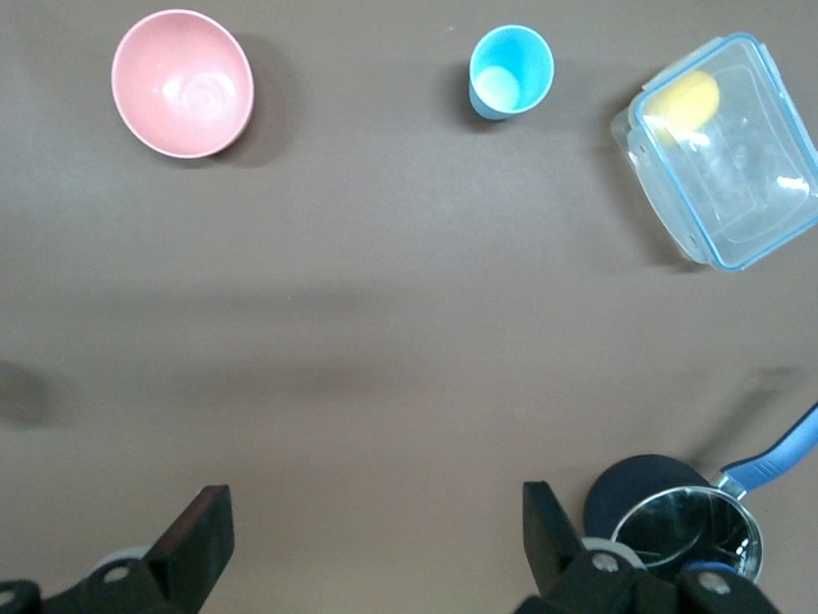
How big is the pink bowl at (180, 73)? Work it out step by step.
Actual span: about 13.4 cm
Edges: (134, 133), (230, 36)
Apparent span = sqrt((230 - 134)^2 + (133 - 36)^2) = 136 px
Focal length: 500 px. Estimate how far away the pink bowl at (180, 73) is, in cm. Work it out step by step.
Depth = focal length * actual span / apparent span = 500 * 13.4 / 136 = 49.3 cm
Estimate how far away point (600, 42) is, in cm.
52.0
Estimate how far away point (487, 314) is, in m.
0.567
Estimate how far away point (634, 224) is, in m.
0.553
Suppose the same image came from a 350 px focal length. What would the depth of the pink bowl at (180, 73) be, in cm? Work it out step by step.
Depth = focal length * actual span / apparent span = 350 * 13.4 / 136 = 34.5 cm
